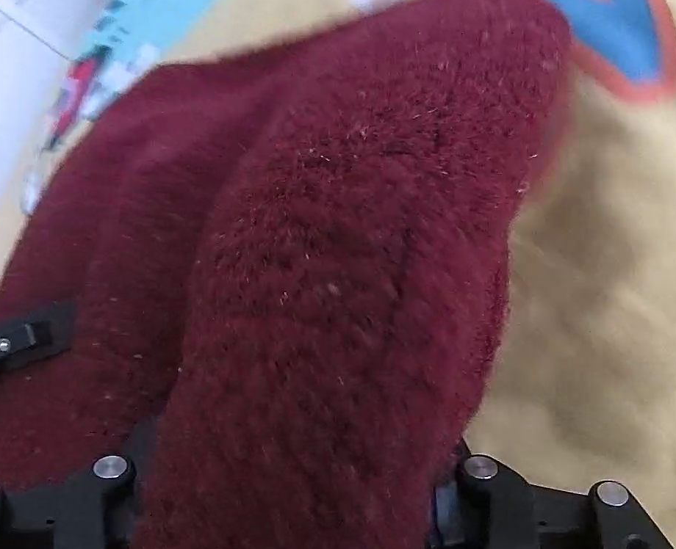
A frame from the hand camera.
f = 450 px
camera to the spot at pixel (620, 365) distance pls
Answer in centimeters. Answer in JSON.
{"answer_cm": 10.8}

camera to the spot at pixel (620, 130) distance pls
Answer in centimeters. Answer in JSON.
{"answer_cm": 12.8}

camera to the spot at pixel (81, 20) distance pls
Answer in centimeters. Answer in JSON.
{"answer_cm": 121.8}

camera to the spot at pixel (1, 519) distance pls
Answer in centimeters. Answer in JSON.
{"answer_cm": 5.8}

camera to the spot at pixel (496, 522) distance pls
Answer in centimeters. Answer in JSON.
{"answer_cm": 6.8}

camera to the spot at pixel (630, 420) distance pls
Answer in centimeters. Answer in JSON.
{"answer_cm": 10.1}

